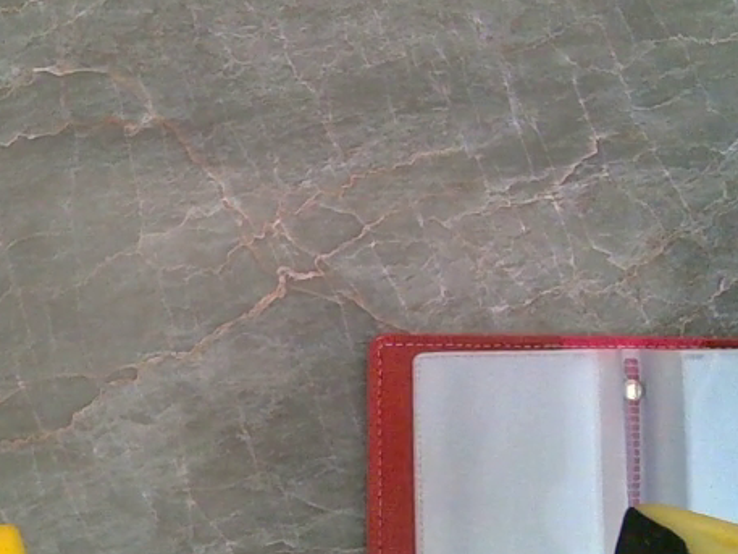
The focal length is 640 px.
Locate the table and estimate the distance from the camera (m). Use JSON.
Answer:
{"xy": [123, 238], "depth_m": 0.194}

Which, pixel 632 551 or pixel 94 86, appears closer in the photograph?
pixel 632 551

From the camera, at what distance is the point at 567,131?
0.679 ft

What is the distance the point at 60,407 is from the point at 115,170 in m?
0.077

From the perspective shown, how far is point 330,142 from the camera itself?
0.661 feet

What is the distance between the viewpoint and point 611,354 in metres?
0.201

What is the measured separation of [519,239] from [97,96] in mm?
141

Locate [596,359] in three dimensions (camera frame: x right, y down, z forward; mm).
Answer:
(69, 25, 200)

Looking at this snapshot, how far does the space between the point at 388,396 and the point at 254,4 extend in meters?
0.131

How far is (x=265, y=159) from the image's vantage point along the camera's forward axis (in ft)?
0.655

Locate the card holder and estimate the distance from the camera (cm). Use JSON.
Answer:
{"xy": [512, 514], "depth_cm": 19.5}

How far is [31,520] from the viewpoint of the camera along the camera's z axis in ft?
0.606

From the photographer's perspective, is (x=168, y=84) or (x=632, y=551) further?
(x=168, y=84)

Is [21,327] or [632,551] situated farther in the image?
[21,327]

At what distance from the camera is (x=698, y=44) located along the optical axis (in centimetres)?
21.2

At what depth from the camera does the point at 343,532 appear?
0.191 m

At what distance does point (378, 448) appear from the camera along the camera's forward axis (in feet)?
0.635

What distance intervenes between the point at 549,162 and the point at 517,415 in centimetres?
7.9

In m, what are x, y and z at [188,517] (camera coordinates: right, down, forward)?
(-0.056, 0.074, 0.188)
